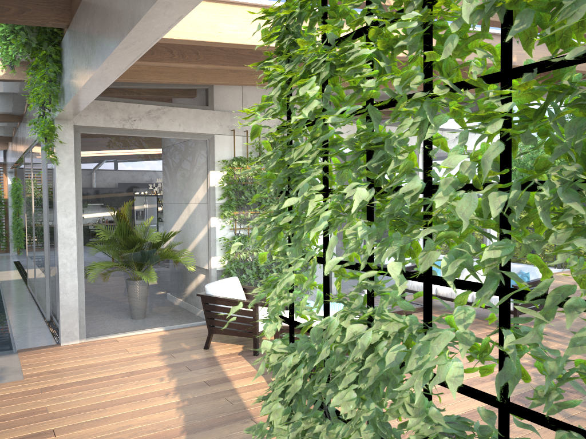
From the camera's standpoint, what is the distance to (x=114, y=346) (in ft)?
19.9

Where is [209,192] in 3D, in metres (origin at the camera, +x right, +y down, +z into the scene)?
(-1.16, -0.37, 7.06)

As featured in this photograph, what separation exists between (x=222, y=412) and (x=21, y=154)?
9.02 m

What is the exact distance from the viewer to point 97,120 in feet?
20.5

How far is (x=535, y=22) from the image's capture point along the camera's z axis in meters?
0.96

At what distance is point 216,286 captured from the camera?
5980mm

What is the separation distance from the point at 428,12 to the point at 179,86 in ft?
20.2

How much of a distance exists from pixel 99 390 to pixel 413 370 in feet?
14.1

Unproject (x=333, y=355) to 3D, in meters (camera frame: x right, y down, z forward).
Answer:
(0.11, 0.37, 1.36)

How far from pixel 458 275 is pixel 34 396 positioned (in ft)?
15.0

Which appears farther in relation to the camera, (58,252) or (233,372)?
(58,252)

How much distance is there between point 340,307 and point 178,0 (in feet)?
9.65

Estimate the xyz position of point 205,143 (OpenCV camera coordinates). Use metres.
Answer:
(-1.22, -1.06, 7.04)

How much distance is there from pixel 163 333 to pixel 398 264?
6.04 metres

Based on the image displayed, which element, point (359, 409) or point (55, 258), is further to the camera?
point (55, 258)

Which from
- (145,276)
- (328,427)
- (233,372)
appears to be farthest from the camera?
(145,276)

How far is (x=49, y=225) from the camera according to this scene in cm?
761

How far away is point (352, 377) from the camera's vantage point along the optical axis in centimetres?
124

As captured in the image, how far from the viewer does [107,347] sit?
599cm

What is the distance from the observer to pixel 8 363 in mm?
5455

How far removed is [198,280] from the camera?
7.04m

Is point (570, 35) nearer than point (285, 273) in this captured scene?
Yes

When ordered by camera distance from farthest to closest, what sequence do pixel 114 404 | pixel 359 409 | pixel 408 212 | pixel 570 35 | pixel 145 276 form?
1. pixel 145 276
2. pixel 114 404
3. pixel 359 409
4. pixel 408 212
5. pixel 570 35
